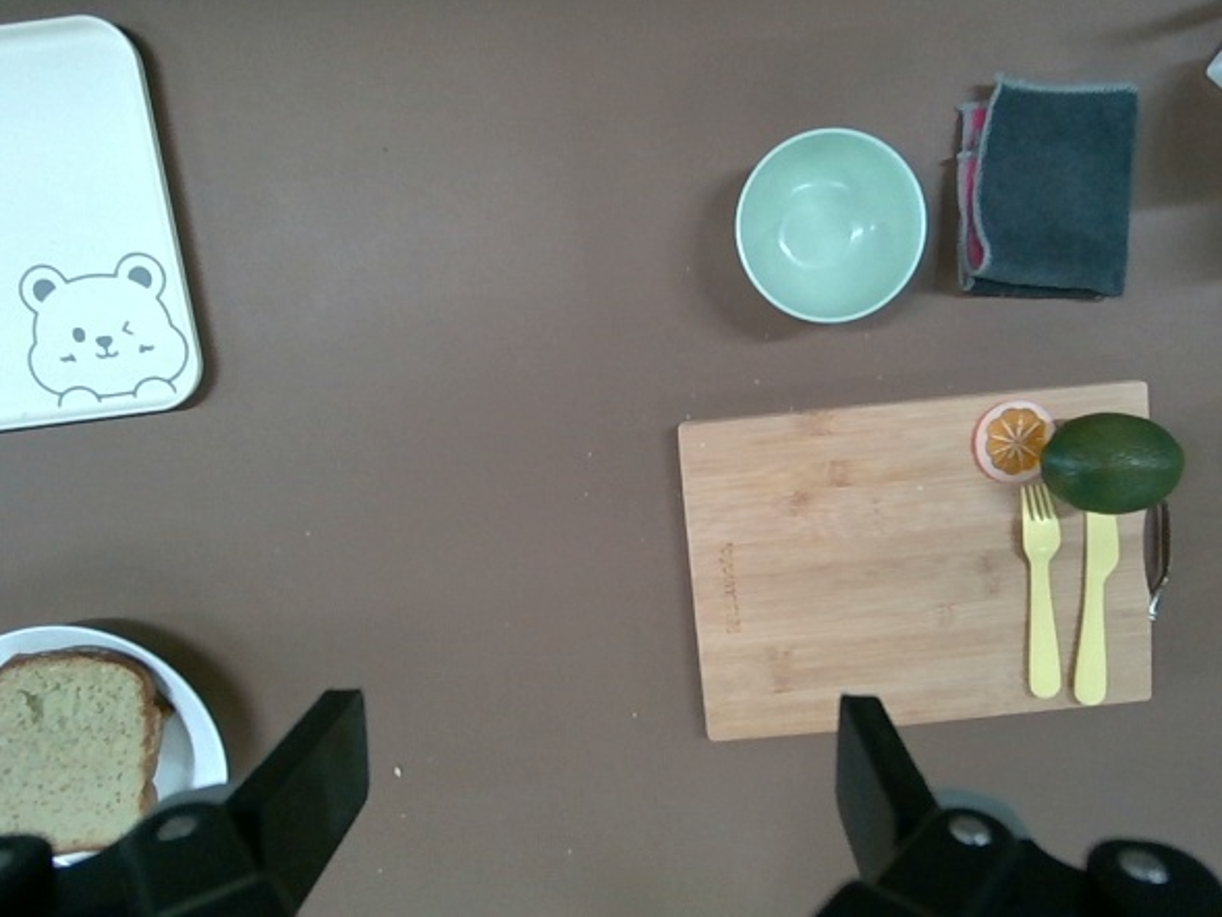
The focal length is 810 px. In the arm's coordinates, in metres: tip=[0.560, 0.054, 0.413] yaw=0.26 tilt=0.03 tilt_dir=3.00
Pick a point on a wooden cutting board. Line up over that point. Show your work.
Wooden cutting board: pixel (857, 565)
Where the gripper would land: (656, 444)
Gap right in the picture: about 0.142 m
Gap up in the picture: about -0.088 m
Picture right, in the arm's axes = (cos(yaw), sin(yaw)) = (cos(0.26), sin(0.26)) = (0.966, 0.257)
Picture up, in the arm's axes = (-sin(yaw), cos(yaw)) = (-0.257, 0.966)
Move = gap right * picture right + gap up * picture up = 0.142 * (0.966, 0.257) + (-0.088) * (-0.257, 0.966) = (0.160, -0.049) m
New position = tip + move = (0.560, 0.054) + (0.160, -0.049) = (0.720, 0.005) m
Length of the move = sqrt(0.160^2 + (-0.049)^2) = 0.167 m
Lined up already (within 0.02 m)? 0.167 >= 0.02, so no
